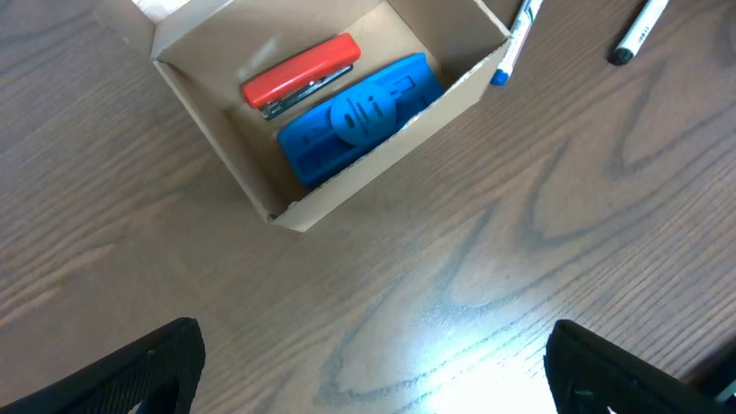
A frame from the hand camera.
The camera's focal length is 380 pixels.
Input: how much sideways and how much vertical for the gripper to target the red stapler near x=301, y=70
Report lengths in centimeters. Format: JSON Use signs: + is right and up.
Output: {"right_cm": -5.6, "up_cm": 3.9}
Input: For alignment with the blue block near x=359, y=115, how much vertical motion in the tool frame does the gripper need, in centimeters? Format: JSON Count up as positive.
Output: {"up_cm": 0.6}
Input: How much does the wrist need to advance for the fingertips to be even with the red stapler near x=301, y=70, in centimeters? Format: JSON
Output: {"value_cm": 25.0}
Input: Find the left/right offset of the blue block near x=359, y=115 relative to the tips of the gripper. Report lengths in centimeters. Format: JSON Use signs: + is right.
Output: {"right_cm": -0.9}
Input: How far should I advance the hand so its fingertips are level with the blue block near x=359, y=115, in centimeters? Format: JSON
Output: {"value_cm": 23.3}
